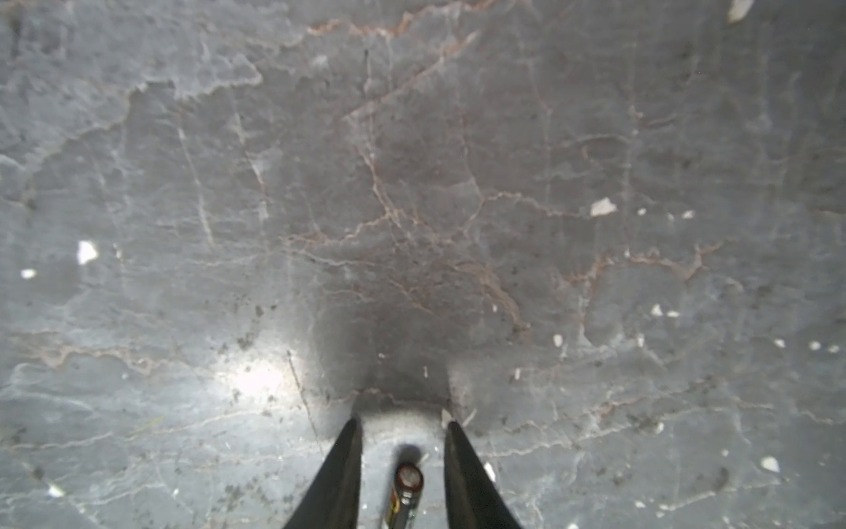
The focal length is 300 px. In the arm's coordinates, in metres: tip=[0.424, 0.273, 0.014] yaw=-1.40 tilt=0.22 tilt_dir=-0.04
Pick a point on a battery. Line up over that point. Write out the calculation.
Battery: pixel (406, 489)
Going straight down, the gripper lands at: (401, 428)
Error right in the picture ≈ 0.002 m
Error up in the picture ≈ -0.018 m
Picture right, in the arm's axes = (cos(yaw), sin(yaw)) = (cos(-1.40), sin(-1.40)) = (0.170, -0.985)
Picture up, in the arm's axes = (-sin(yaw), cos(yaw)) = (0.985, 0.170)
Move = error right × picture right + error up × picture up = 0.002 × (0.170, -0.985) + (-0.018) × (0.985, 0.170) = (-0.017, -0.005) m
Goal = tip + move = (0.424, 0.273) + (-0.017, -0.005) = (0.407, 0.268) m
Length of the move = √((-0.017)² + (-0.005)²) = 0.018 m
Already lined up (within 0.02 m)? 0.018 < 0.02, so yes
